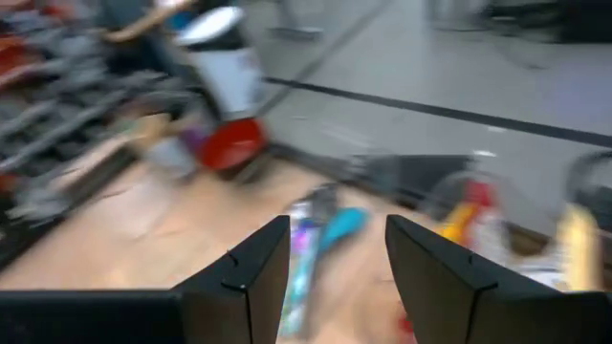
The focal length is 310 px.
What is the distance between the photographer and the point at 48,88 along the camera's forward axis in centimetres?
173.1

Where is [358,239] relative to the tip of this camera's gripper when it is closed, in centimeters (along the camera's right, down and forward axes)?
(5.0, 5.9, 25.6)

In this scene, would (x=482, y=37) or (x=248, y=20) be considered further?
(x=248, y=20)

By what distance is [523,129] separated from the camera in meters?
1.427

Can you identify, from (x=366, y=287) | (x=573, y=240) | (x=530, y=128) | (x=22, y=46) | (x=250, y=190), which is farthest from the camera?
(x=22, y=46)

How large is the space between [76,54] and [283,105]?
4.109ft

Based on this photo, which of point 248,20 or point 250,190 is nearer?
point 250,190

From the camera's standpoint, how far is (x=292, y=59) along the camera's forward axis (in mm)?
2661

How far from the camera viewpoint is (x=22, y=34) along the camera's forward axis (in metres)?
1.575

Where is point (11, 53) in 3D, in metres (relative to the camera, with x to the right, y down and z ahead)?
(-1.518, -0.622, 1.575)

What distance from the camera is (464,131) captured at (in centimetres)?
153.0

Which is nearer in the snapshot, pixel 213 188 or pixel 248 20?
pixel 213 188

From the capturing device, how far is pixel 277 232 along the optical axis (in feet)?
0.290

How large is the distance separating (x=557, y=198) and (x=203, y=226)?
1.313 meters

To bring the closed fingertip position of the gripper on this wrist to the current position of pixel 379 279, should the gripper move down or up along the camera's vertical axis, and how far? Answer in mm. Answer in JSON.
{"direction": "down", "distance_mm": 93}

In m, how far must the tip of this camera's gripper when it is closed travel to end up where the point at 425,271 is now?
0.037

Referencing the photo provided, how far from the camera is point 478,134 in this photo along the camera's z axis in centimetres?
149.3

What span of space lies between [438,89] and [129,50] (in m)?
2.129

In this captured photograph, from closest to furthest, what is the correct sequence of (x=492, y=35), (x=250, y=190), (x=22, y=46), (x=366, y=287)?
(x=366, y=287) → (x=250, y=190) → (x=22, y=46) → (x=492, y=35)

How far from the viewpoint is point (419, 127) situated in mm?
1645

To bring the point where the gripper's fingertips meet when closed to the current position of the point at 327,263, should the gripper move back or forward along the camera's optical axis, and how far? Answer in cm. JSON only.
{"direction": "forward", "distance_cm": 24.7}

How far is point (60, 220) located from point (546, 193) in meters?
1.522

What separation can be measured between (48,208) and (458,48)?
2.272 metres

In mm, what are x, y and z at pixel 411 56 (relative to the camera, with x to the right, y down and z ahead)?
(726, -813, 2135)

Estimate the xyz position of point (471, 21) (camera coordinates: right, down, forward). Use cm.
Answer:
(118.7, -109.9, 220.4)

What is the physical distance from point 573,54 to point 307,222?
206.0 cm

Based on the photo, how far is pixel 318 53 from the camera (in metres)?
2.595
